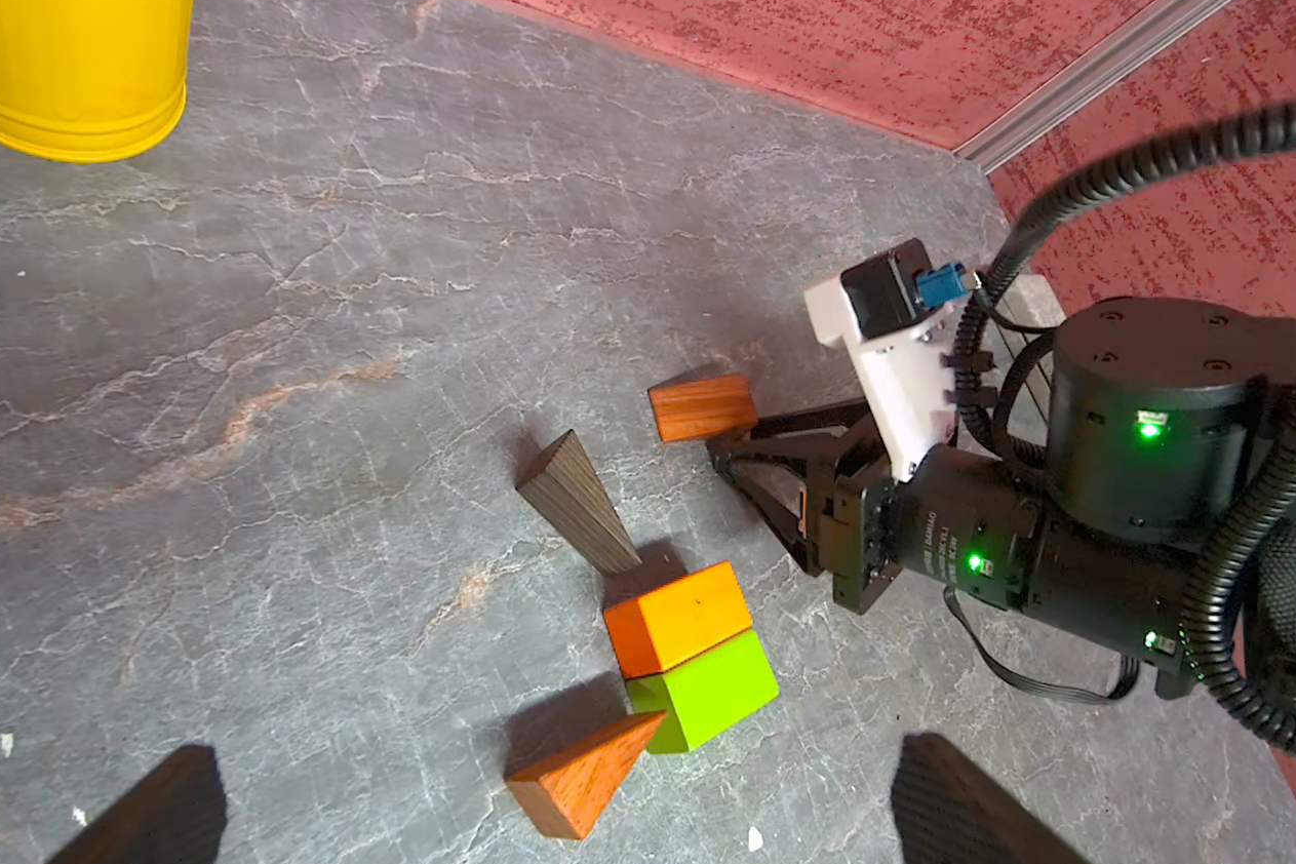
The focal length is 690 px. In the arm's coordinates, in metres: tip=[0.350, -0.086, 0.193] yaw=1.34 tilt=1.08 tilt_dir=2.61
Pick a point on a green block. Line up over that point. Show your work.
Green block: at (721, 683)
Where the gripper would land: (294, 800)
Error right in the image ≈ 0.167 m
Error up in the image ≈ 0.043 m
Image right, in the arm's axes = (cos(yaw), sin(yaw)) = (cos(1.34), sin(1.34)) = (0.229, 0.973)
Image up, in the arm's axes = (-sin(yaw), cos(yaw)) = (-0.973, 0.229)
Move = error right × image right + error up × image up = 0.167 × (0.229, 0.973) + 0.043 × (-0.973, 0.229) = (-0.004, 0.172) m
New position = tip + move = (0.350, -0.086) + (-0.004, 0.172) = (0.346, 0.086) m
Distance to move = √((-0.004)² + 0.172²) = 0.172 m
Already lined up (within 0.02 m)? 0.172 ≥ 0.02, so no
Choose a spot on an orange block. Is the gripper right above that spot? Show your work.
Orange block: at (680, 620)
Where the gripper would land: (294, 800)
Error right in the image ≈ 0.146 m
Error up in the image ≈ 0.066 m
Image right, in the arm's axes = (cos(yaw), sin(yaw)) = (cos(1.34), sin(1.34)) = (0.229, 0.973)
Image up, in the arm's axes = (-sin(yaw), cos(yaw)) = (-0.973, 0.229)
Move = error right × image right + error up × image up = 0.146 × (0.229, 0.973) + 0.066 × (-0.973, 0.229) = (-0.031, 0.157) m
New position = tip + move = (0.350, -0.086) + (-0.031, 0.157) = (0.319, 0.071) m
Distance to move = √((-0.031)² + 0.157²) = 0.160 m
Lined up (within 0.02 m)? 0.160 ≥ 0.02, so no
